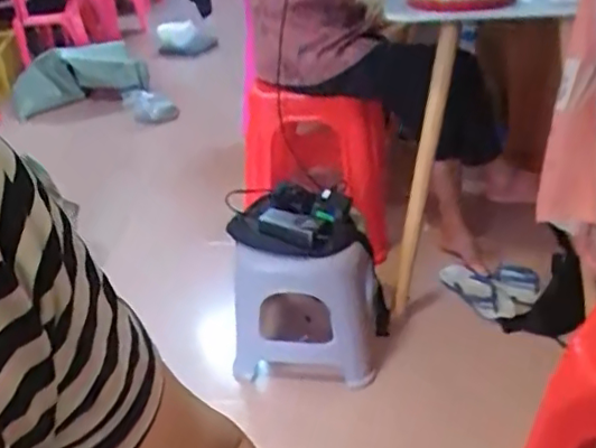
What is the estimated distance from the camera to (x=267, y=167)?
157.9 centimetres

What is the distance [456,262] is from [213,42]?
5.399ft

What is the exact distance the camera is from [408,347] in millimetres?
1659

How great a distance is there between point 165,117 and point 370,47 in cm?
116.8

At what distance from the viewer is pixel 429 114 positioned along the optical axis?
4.418 feet

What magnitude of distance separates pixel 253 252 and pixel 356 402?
2.196 feet

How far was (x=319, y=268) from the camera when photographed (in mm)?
1261

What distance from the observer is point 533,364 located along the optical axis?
1428mm

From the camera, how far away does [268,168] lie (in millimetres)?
1577

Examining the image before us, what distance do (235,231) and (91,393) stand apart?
109.8cm

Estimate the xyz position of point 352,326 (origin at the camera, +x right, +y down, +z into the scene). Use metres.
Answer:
(0.112, 0.212, 1.332)

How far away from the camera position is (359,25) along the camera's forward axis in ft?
5.12

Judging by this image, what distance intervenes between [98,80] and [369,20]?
1483 millimetres

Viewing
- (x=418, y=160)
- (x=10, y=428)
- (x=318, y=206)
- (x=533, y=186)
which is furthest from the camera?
(x=533, y=186)

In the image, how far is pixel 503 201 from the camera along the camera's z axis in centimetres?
169.7

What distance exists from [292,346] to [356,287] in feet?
0.63

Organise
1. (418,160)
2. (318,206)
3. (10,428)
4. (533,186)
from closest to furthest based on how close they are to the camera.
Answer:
(10,428), (318,206), (418,160), (533,186)

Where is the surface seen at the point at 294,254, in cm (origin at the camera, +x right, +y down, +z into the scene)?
(-0.8, 6.1, 126.7)

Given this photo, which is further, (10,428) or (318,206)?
(318,206)

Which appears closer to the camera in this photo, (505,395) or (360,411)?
(505,395)

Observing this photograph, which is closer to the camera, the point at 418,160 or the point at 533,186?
the point at 418,160

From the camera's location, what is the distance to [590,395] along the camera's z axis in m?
0.76

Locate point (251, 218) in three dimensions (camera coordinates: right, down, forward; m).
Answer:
(-0.095, -0.010, 1.321)
